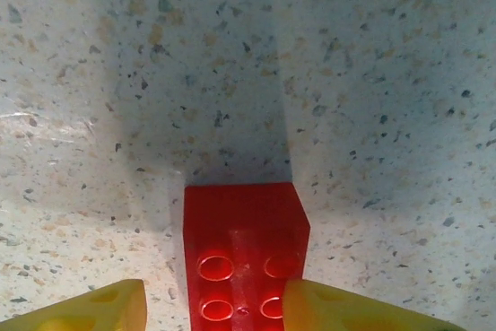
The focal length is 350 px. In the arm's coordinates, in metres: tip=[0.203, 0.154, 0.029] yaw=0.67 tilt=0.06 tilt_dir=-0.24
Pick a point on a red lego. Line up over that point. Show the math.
Red lego: pixel (246, 232)
Spot straight below the gripper: (215, 297)
Gap right in the image ≈ 0.007 m
Gap up in the image ≈ 0.021 m
Image right, in the arm's axes = (cos(yaw), sin(yaw)) = (cos(0.67), sin(0.67)) = (0.784, 0.621)
Image up, in the arm's axes = (-sin(yaw), cos(yaw)) = (-0.621, 0.784)
Move = gap right × image right + gap up × image up = 0.007 × (0.784, 0.621) + 0.021 × (-0.621, 0.784) = (-0.008, 0.021) m
Target = tip + move = (0.203, 0.154) + (-0.008, 0.021) = (0.195, 0.175) m
Distance to move = √((-0.008)² + 0.021²) = 0.022 m
Lined up already (within 0.02 m)? 0.022 ≥ 0.02, so no
